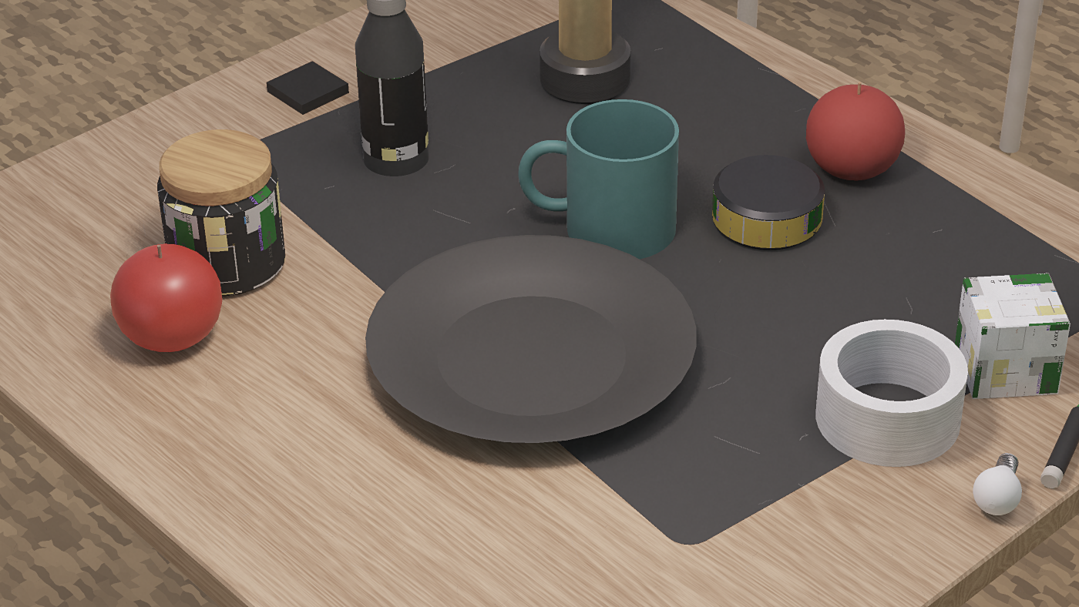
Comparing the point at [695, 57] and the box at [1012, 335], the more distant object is the point at [695, 57].
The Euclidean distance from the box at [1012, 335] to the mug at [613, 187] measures 0.31 m.
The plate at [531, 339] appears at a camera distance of 1.60 m.
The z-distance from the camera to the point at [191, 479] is 1.49 m.
